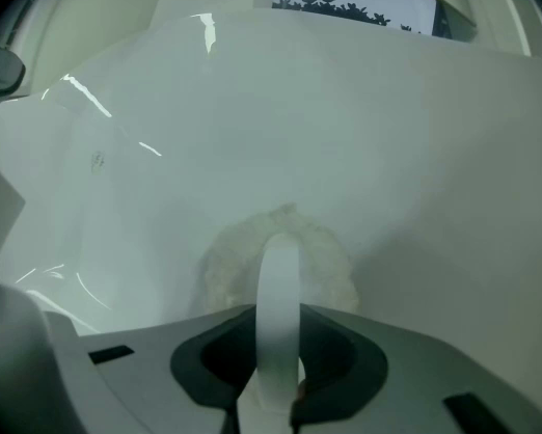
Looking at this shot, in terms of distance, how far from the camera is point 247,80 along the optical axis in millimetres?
140

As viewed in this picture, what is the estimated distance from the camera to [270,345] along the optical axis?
81 mm

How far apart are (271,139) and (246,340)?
16.5 centimetres

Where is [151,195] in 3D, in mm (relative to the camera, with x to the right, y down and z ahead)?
(-131, -24, 152)

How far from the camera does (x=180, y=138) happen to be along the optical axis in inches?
6.26

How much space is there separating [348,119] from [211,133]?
0.143 m

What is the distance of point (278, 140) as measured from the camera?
5.78 inches

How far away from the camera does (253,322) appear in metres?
0.088

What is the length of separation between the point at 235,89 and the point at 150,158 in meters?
0.120

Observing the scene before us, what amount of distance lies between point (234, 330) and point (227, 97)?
0.666 ft

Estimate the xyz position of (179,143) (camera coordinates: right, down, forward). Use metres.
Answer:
(-0.104, -0.082, 0.159)

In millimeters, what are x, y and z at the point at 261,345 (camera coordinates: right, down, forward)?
(-8, 80, 82)

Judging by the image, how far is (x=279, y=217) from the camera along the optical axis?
13.9 centimetres

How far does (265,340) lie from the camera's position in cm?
8.3

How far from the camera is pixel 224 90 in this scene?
0.145 meters

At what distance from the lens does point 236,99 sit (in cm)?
14.6
